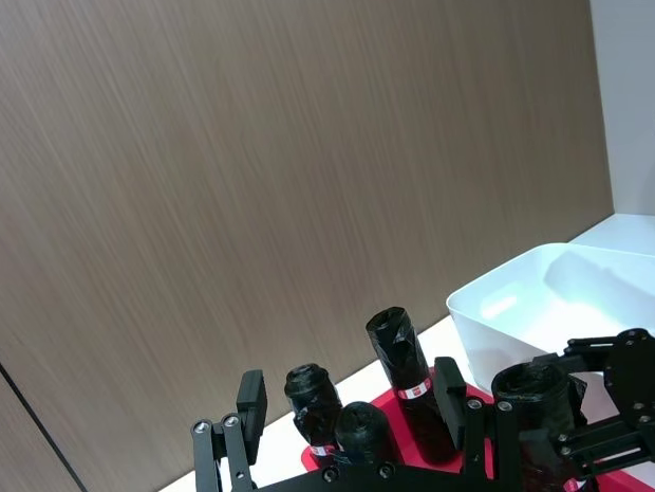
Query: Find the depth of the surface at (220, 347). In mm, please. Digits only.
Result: 532
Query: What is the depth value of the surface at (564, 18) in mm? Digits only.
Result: 694
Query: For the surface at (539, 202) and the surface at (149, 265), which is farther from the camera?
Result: surface at (539, 202)
